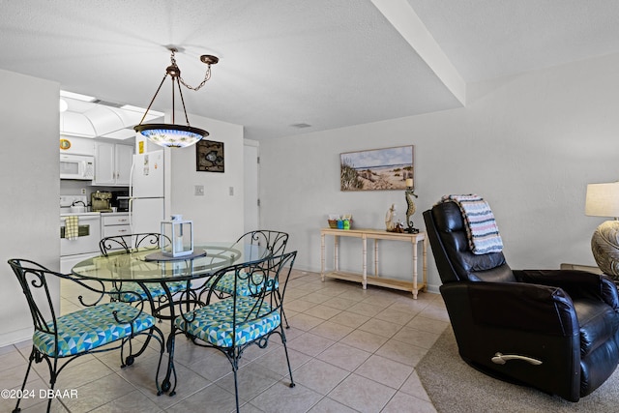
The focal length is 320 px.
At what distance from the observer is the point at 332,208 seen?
4805mm

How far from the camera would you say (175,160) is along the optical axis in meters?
3.77

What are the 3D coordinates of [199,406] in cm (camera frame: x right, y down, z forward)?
(-60, 110, 177)

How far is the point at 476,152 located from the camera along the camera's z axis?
356 centimetres

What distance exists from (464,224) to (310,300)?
1.96 metres

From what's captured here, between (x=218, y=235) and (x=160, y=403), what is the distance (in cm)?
256

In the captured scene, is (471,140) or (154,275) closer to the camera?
(154,275)

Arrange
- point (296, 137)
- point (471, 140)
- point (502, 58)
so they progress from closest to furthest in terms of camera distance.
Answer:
point (502, 58) → point (471, 140) → point (296, 137)

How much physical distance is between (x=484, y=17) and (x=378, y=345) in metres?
2.57

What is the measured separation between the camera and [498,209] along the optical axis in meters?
3.43

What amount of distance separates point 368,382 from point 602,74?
333 cm

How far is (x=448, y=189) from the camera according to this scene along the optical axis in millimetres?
3770

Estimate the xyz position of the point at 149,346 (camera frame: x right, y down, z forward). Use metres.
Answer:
(-1.25, 1.10, 2.52)

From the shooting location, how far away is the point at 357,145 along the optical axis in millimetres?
4504

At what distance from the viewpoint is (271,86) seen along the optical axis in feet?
9.91

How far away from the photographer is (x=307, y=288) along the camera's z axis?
13.6 feet

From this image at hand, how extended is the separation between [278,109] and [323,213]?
178cm

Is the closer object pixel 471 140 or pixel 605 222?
pixel 605 222

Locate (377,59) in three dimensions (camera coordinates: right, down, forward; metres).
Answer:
(0.52, -1.12, 2.44)

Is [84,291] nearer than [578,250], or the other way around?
[578,250]

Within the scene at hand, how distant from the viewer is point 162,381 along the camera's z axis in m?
2.00

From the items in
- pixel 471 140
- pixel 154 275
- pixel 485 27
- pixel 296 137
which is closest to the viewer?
pixel 154 275

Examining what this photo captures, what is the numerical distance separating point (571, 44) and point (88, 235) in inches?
248
